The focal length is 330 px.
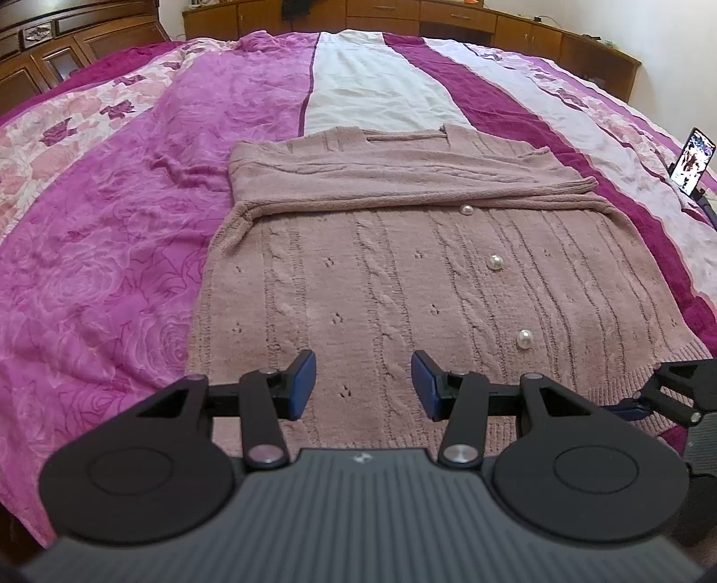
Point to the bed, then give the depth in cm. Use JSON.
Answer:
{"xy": [111, 233], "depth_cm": 27.4}

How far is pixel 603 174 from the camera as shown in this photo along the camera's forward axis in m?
0.425

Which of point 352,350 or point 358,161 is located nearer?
point 352,350

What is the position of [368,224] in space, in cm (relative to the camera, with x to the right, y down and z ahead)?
(0.4, -4.4, 27.8)

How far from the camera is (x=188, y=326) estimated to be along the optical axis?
20.6 centimetres

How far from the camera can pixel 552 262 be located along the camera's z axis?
0.894 feet

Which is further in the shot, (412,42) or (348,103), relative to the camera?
(412,42)

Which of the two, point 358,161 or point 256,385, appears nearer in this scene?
point 256,385

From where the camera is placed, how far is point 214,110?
48.3cm

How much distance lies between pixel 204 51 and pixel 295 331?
1141 millimetres

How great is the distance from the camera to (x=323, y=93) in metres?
0.545

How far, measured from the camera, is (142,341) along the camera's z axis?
0.191m

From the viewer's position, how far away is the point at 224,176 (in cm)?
35.8

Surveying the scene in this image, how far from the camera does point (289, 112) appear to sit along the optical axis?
19.36 inches

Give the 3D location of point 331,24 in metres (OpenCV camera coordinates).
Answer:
(-0.222, -1.746, 1.826)

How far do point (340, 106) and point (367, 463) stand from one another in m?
0.570

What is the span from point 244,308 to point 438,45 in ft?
4.498

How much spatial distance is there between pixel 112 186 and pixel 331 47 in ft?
3.126
